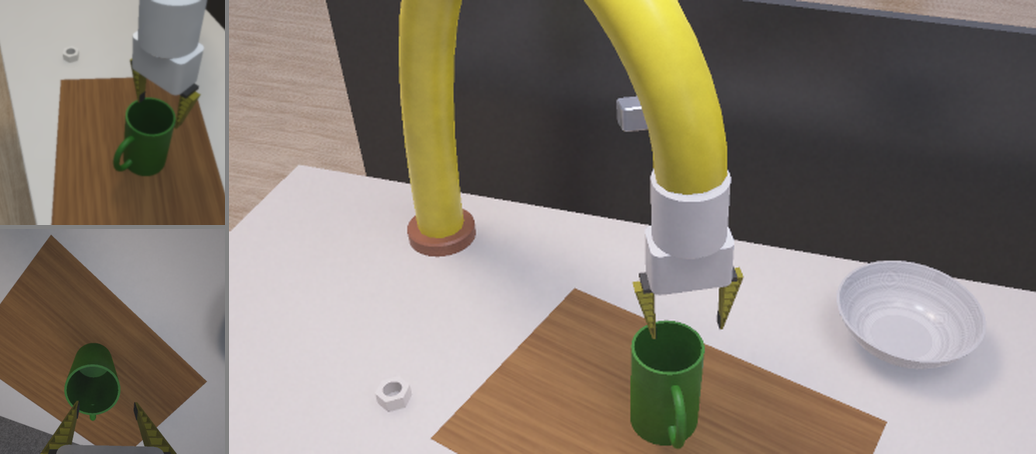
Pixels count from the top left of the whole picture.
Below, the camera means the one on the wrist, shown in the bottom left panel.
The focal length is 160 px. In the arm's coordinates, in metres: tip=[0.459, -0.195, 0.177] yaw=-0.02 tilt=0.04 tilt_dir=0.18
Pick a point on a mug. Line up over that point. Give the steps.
Mug: at (92, 380)
Spot straight below the gripper: (102, 363)
Offset right in the image ≈ -0.018 m
Offset up in the image ≈ -0.029 m
Image right, in the arm's axes = (cos(yaw), sin(yaw)) = (cos(-0.02), sin(-0.02)) = (1.000, -0.020)
Image up, in the arm's axes = (-sin(yaw), cos(yaw)) = (0.020, 1.000)
Move = offset right · image right + offset up · image up = -0.018 · (1.000, -0.020) + (-0.029) · (0.020, 1.000) = (-0.019, -0.029) m
Target = tip + move = (0.459, -0.195) + (-0.019, -0.029) = (0.440, -0.224) m
Distance to move = √((-0.019)² + (-0.029)²) = 0.035 m
Already lined up (within 0.02 m)? 0.035 ≥ 0.02, so no
